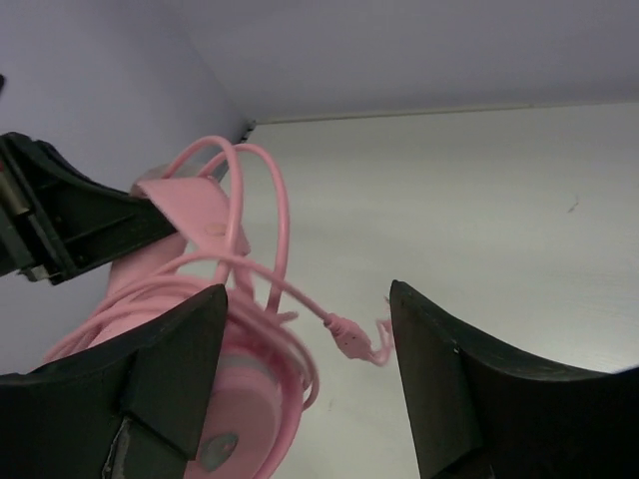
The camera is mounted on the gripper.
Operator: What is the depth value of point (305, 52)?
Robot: 71.2 cm
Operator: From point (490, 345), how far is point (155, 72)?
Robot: 82.3 cm
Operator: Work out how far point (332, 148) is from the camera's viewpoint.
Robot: 75.3 cm
